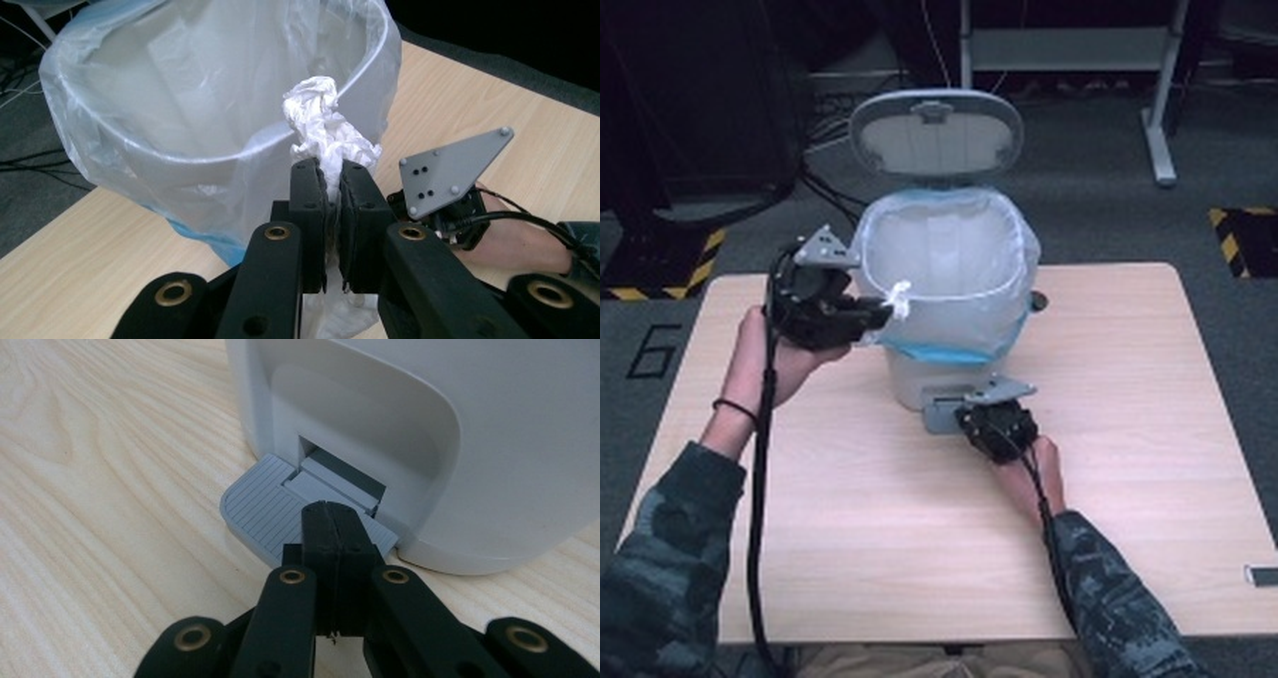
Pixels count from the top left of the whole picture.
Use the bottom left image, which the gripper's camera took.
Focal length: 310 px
1. Tell me how far into the scene the grey ribbed pedal near (258, 508) sits, measured from the camera. I need it in meters.
Looks like 0.125 meters.
2. How far off is point (153, 576) from the grey ribbed pedal near (258, 508)? I need it in meters.
Close to 0.048 meters.
3. Measure the straight-line distance from point (61, 536) to point (469, 495). I need it in meters.
Somewhere around 0.153 meters.
4. Could you work out the distance between point (586, 506) and point (470, 387)? I need it in meters.
Best guess: 0.054 meters.
5. Checking: how far is point (469, 495) from my camera right now? I need it in meters.
Depth: 0.082 meters.
6. Can you tell how far point (470, 387) is from the camera? I need it in meters.
Approximately 0.061 meters.
